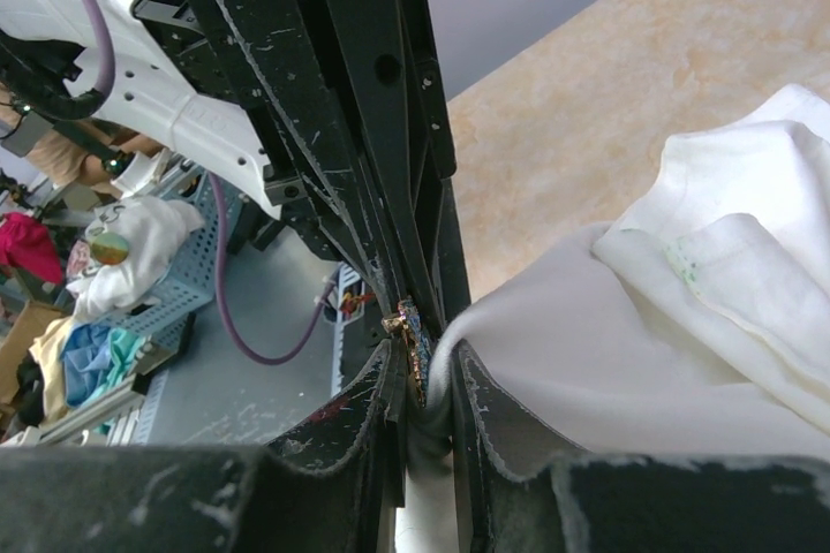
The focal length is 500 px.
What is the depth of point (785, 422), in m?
0.235
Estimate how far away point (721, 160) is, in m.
0.342
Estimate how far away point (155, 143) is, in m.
1.300
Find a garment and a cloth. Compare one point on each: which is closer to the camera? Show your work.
Garment: at (20, 241), depth ≈ 242.1 cm
Cloth: at (706, 357), depth ≈ 27.2 cm
Comparison: 27.2 < 242.1
Answer: cloth
